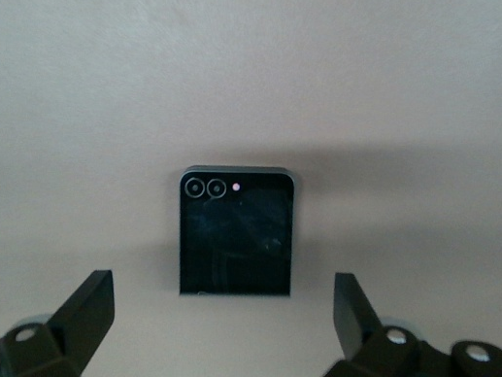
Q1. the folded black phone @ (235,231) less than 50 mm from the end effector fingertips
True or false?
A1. false

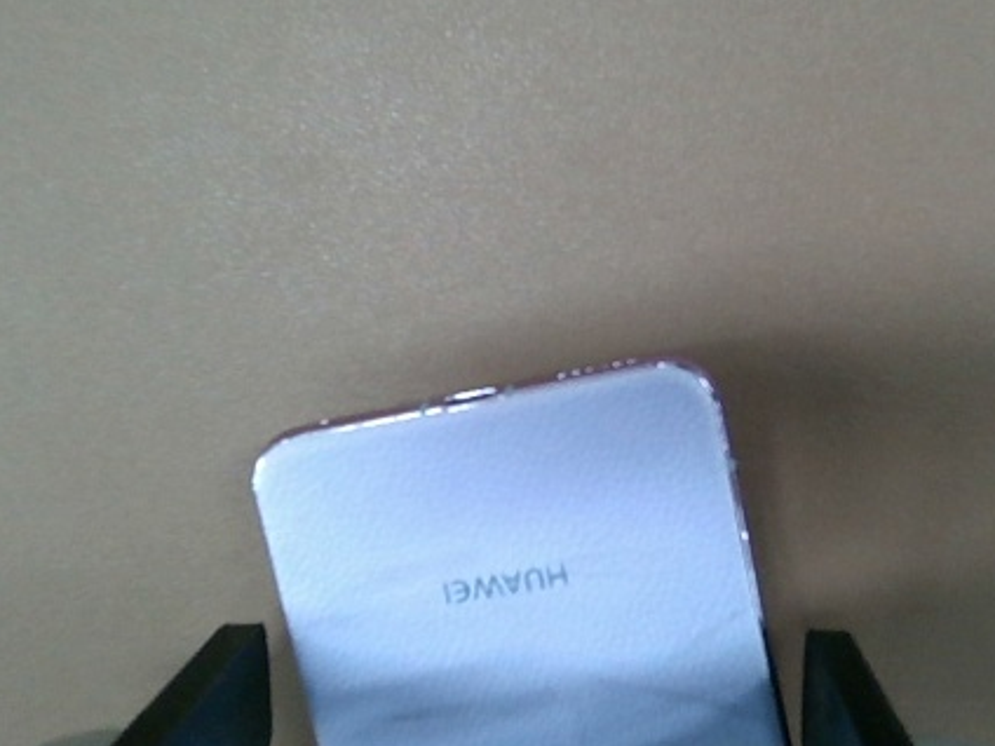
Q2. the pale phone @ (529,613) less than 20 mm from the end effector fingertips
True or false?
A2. false

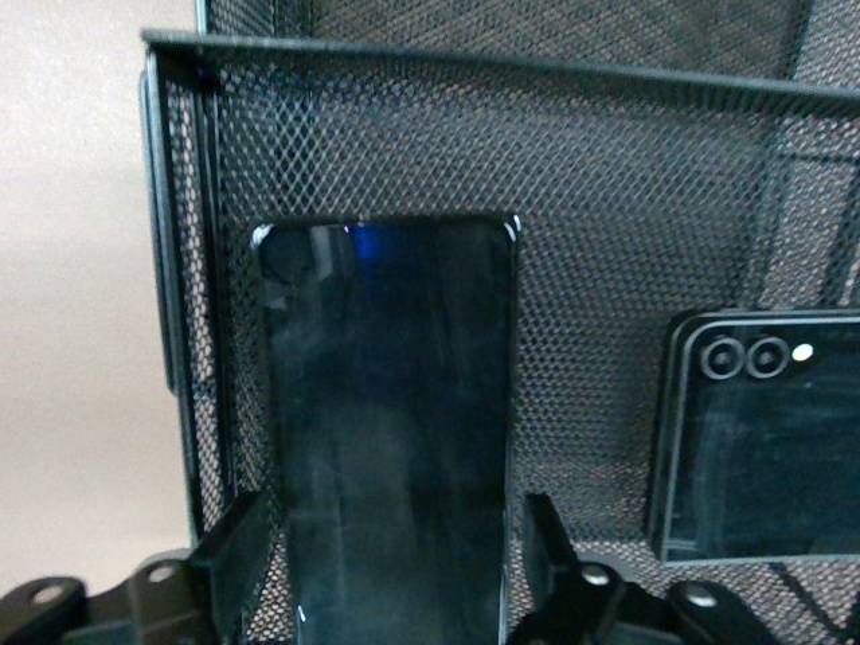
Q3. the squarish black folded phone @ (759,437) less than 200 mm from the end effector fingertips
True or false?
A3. true

